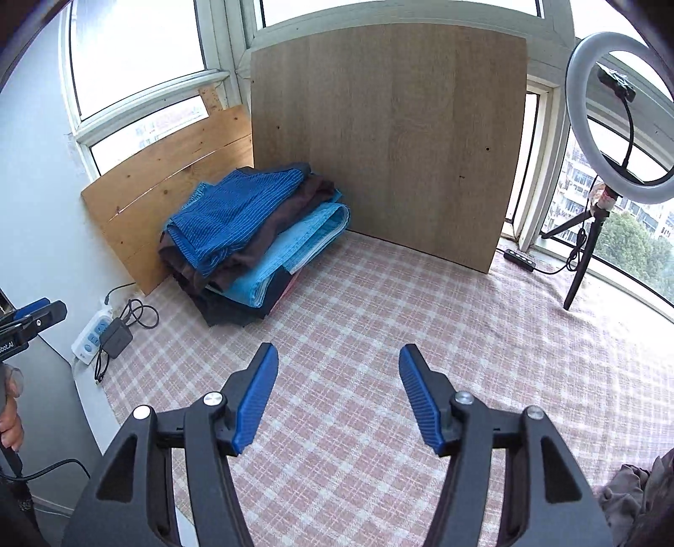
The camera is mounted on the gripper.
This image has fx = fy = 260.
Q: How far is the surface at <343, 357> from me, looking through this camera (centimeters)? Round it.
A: The depth is 33 cm.
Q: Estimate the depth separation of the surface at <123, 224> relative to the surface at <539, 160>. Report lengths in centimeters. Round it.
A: Something like 5 cm.
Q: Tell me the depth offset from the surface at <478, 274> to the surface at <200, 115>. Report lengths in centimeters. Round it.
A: Depth difference is 7 cm.
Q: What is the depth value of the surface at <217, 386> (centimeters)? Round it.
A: Roughly 31 cm from the viewpoint.
